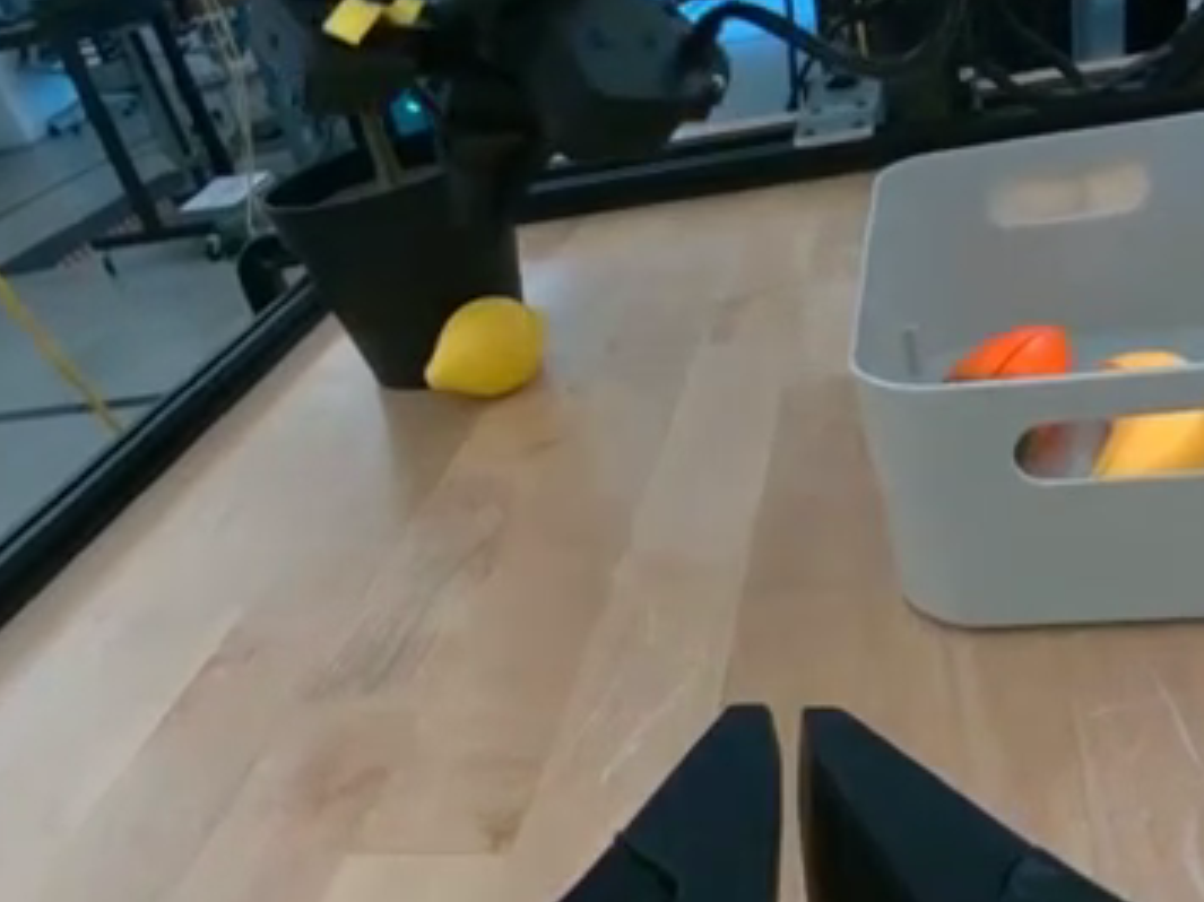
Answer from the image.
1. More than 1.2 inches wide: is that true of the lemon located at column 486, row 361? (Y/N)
Y
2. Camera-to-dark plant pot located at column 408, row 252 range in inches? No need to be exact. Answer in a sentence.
The camera is separated from the dark plant pot located at column 408, row 252 by 20 inches.
